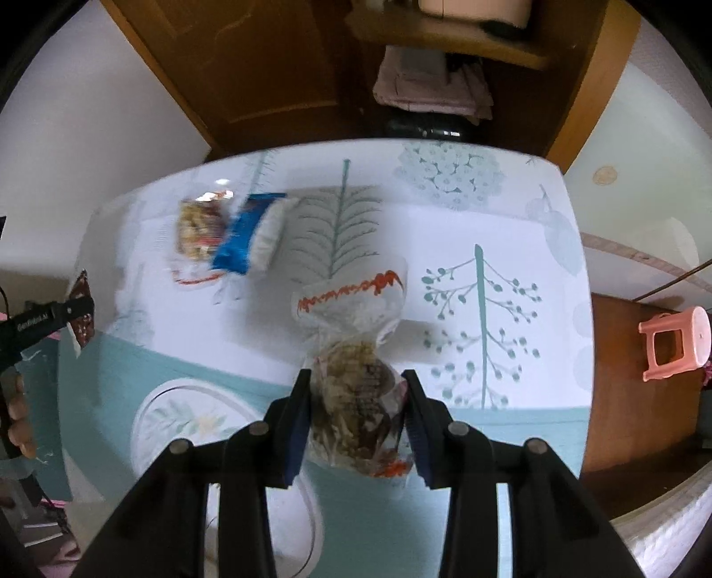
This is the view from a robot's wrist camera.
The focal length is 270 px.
The spot at pixel (x=260, y=182) sits 0.212 meters from the camera.
Checking the spot at pixel (x=482, y=362) against the spot at pixel (x=186, y=231), the one with less depth is the spot at pixel (x=482, y=362).
Out of the spot at pixel (x=136, y=352) and the spot at pixel (x=236, y=114), closest to the camera is the spot at pixel (x=136, y=352).
In camera coordinates, the spot at pixel (x=351, y=85) has a depth of 0.772 meters.
A straight line from the spot at pixel (x=164, y=286) to the spot at pixel (x=260, y=182) would be 0.129 meters long.
The spot at pixel (x=482, y=362) lies at a distance from the spot at pixel (x=186, y=231) of about 0.230 meters.
The distance between the lens and the spot at pixel (x=164, y=286) is 0.204 meters.
